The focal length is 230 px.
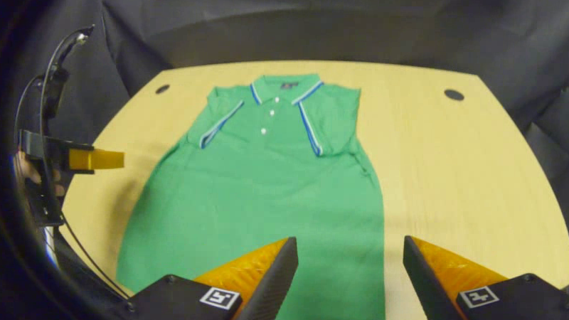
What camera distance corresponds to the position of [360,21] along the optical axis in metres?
0.45

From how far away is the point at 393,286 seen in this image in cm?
20.5

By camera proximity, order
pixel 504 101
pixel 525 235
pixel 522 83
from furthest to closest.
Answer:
pixel 504 101, pixel 522 83, pixel 525 235

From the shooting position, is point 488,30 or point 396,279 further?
point 488,30

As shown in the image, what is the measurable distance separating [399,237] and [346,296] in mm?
109

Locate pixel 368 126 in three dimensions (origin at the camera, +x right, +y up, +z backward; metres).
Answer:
(0.150, 0.067, -0.386)

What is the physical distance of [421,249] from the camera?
0.365 ft

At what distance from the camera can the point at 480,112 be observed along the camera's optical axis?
1.183 ft

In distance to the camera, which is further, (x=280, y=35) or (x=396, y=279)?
(x=280, y=35)

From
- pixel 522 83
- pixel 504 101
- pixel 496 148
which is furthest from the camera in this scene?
pixel 504 101

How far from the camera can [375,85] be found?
1.566 ft

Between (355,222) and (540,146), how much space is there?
817 millimetres

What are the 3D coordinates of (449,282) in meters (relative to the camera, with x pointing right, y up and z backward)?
(0.070, -0.069, -0.071)

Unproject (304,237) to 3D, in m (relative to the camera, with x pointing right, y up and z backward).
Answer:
(0.020, -0.109, -0.270)

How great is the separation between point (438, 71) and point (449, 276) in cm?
65.9

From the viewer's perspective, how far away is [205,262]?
260 mm

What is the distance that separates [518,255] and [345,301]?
0.844 feet

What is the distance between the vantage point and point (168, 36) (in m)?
0.59

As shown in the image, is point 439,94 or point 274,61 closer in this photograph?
point 439,94

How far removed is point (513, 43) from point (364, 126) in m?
0.56

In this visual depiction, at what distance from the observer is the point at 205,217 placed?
30.5cm

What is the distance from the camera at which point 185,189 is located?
0.34m

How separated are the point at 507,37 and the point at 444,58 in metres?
0.22
